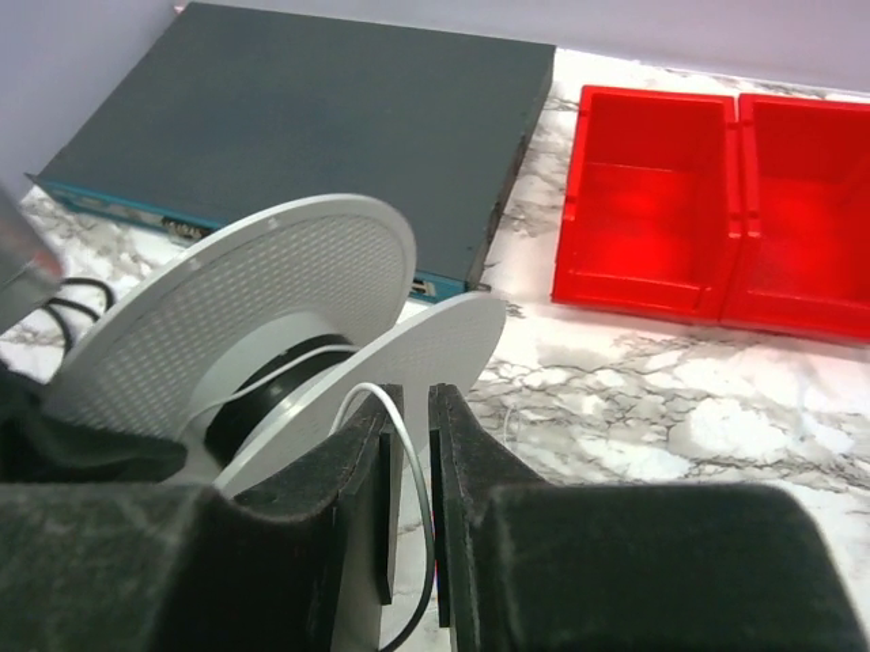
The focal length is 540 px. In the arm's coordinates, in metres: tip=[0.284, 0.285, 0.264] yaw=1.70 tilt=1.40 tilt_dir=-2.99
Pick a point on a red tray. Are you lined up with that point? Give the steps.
Red tray: at (650, 218)
Where the gripper would land, going straight down: (475, 540)
Offset right in the image: about 0.165 m
Offset up in the image: about 0.258 m
Image right, in the arm's axes = (cos(yaw), sin(yaw)) = (cos(1.70), sin(1.70)) = (-0.129, 0.992)
Image up, in the arm's axes = (-sin(yaw), cos(yaw)) = (-0.992, -0.129)
Move = offset right * image right + offset up * image up = 0.165 * (-0.129, 0.992) + 0.258 * (-0.992, -0.129) = (-0.277, 0.130) m
New position = tip + move = (0.284, 0.285) + (-0.277, 0.130) = (0.007, 0.415) m
Distance to move = sqrt((-0.277)^2 + 0.130^2) = 0.306 m
Lined up (within 0.02 m)? 0.306 >= 0.02, so no
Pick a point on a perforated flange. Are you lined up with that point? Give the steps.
Perforated flange: at (333, 257)
Where the gripper would land, going straight down: (475, 540)
Offset right in the image: about -0.044 m
Offset up in the image: about 0.085 m
Image right, in the arm's axes = (cos(yaw), sin(yaw)) = (cos(1.70), sin(1.70)) = (-0.129, 0.992)
Image up, in the arm's axes = (-sin(yaw), cos(yaw)) = (-0.992, -0.129)
Move = offset right * image right + offset up * image up = -0.044 * (-0.129, 0.992) + 0.085 * (-0.992, -0.129) = (-0.079, -0.055) m
New position = tip + move = (0.284, 0.285) + (-0.079, -0.055) = (0.205, 0.230) m
Distance to move = sqrt((-0.079)^2 + (-0.055)^2) = 0.096 m
Lined up (within 0.02 m)? 0.096 >= 0.02, so no
